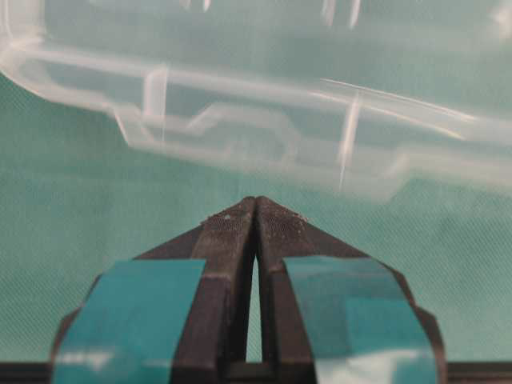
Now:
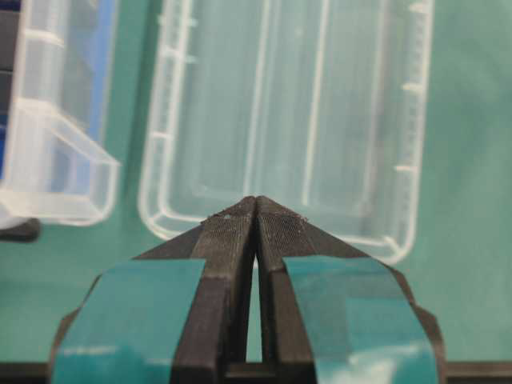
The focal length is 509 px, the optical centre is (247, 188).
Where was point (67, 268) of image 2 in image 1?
out of view
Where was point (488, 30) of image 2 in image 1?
out of view
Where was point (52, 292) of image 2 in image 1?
out of view
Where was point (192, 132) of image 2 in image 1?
out of view
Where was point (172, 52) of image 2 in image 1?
out of view
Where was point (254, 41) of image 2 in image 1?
out of view
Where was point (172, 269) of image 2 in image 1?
on the gripper
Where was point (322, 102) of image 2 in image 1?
out of view
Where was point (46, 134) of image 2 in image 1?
out of view
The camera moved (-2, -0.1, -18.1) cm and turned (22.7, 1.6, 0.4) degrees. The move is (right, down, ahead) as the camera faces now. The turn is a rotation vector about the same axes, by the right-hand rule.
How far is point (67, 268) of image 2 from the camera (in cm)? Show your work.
In image 1: out of view, so can't triangulate
Depth by eye ≈ 37.1 cm
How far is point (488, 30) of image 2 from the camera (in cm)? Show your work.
In image 1: out of view, so can't triangulate
Depth by eye ≈ 40.9 cm
